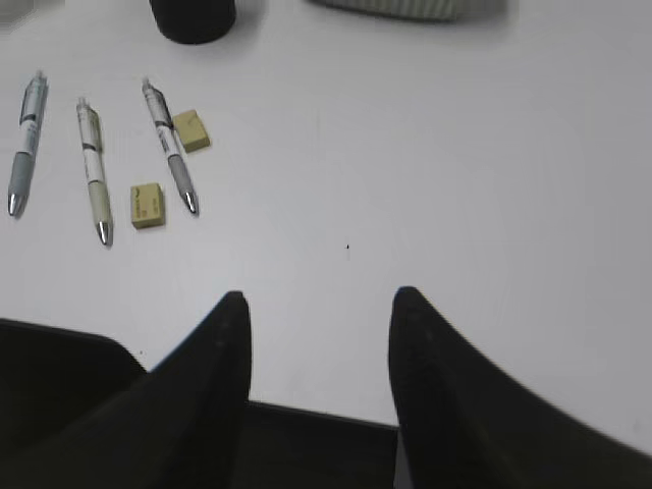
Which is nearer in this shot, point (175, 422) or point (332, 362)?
point (175, 422)

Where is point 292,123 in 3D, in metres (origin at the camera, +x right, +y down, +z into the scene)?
(-0.030, -0.085, 0.415)

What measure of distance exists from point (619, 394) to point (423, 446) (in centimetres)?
28.0

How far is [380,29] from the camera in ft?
1.55

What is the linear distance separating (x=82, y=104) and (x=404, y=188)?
0.889 feet

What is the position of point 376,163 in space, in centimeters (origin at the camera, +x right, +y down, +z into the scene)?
(3.8, -4.9, 39.6)

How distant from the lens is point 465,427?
71mm

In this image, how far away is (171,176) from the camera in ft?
1.27

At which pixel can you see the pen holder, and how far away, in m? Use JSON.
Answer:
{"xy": [194, 17], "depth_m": 0.439}

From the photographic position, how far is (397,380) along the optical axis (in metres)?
0.11

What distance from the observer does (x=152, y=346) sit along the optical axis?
0.32 m

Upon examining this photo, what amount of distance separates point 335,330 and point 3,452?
207 mm

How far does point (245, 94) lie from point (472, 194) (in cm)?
20.8

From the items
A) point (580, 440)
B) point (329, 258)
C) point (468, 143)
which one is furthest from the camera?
point (468, 143)

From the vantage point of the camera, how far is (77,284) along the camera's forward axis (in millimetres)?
344

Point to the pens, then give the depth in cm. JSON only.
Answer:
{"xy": [93, 168], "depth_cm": 38.3}

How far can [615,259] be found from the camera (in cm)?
35.8

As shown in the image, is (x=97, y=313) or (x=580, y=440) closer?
(x=580, y=440)

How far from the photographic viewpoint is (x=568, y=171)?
0.40 m
